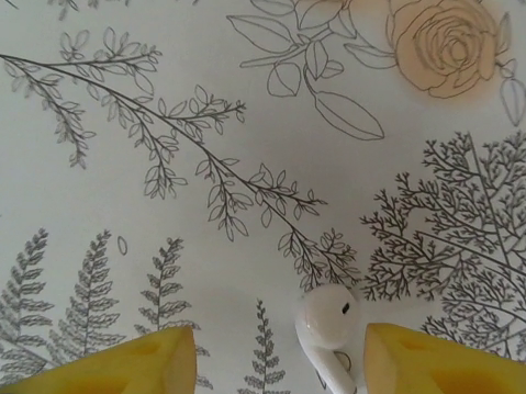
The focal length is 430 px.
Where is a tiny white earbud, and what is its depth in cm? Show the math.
Pixel: (327, 314)
Edges: (325, 383), (328, 285)
Span in the image = √((328 − 325)² + (383 − 285)²) = 98 px
Actual span ≈ 2.8 cm
Distance = focal length × actual span ÷ span in the image = 430 × 2.8 ÷ 98 = 12.3 cm
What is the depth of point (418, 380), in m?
0.066
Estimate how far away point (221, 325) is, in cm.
11.9
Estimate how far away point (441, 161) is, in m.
0.112
